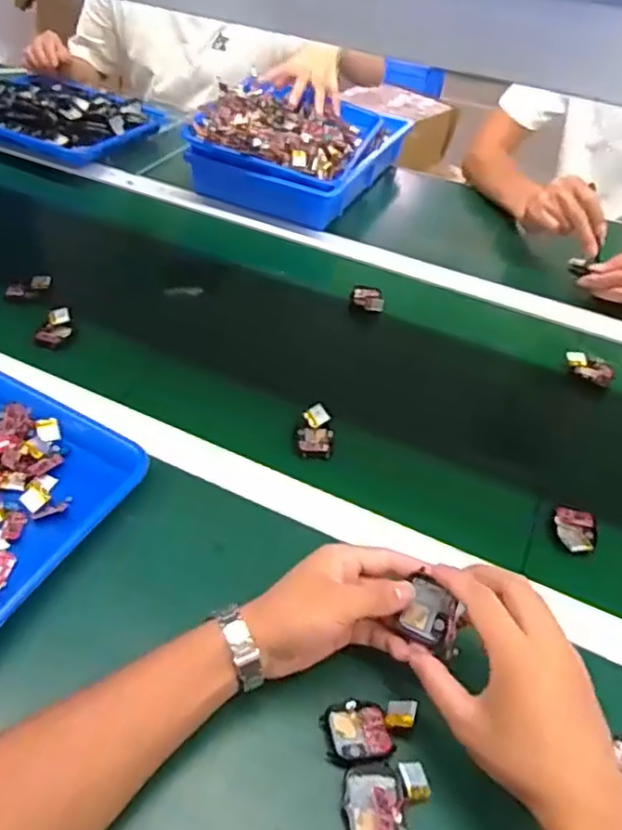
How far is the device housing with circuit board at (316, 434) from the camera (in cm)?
64.3
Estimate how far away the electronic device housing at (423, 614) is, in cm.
44.0
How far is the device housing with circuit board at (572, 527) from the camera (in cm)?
58.2
